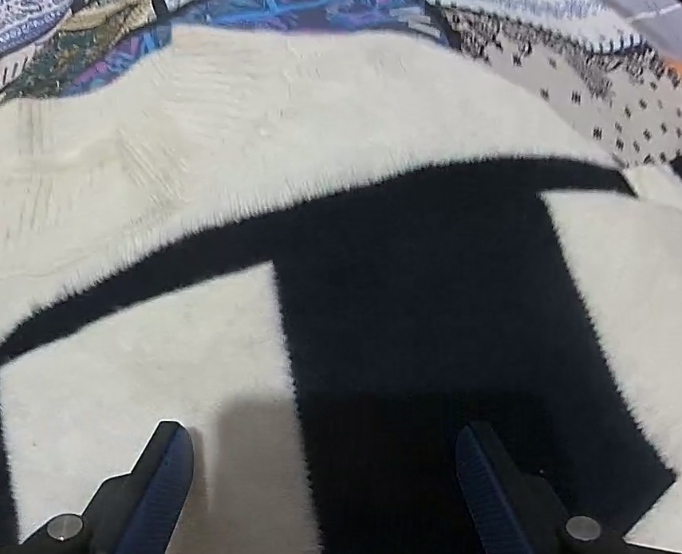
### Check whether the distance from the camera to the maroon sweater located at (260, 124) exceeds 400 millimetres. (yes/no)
The camera can't see the maroon sweater from here.

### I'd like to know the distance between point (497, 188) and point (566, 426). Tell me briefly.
Around 83 millimetres.

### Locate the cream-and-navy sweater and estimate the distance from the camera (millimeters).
(404, 303), 143 millimetres

